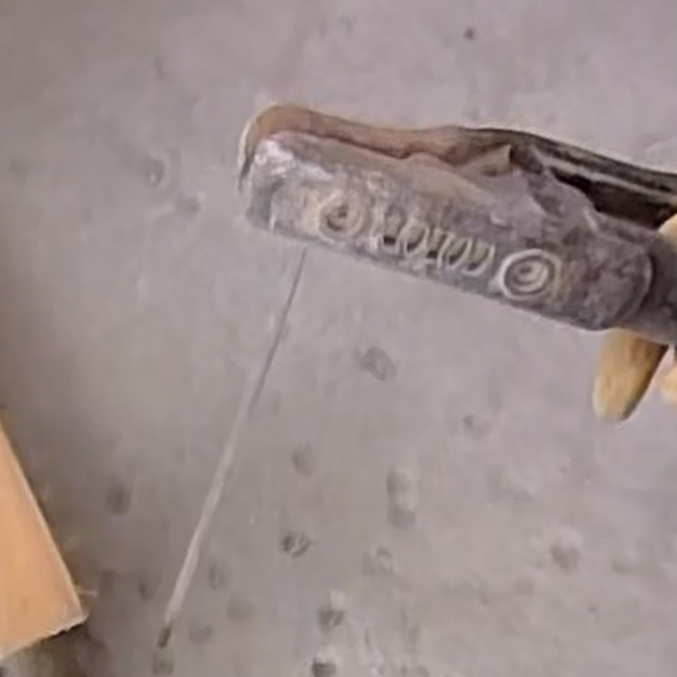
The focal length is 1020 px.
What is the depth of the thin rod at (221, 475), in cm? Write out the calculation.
Edges: (305, 248), (157, 651)
Physical size ≈ 17.7 cm
Size in pixels = √((305 - 157)² + (651 - 248)²) = 429 px
Distance = focal length × physical size / size in pixels = 1020 × 17.7 / 429 = 42.1 cm
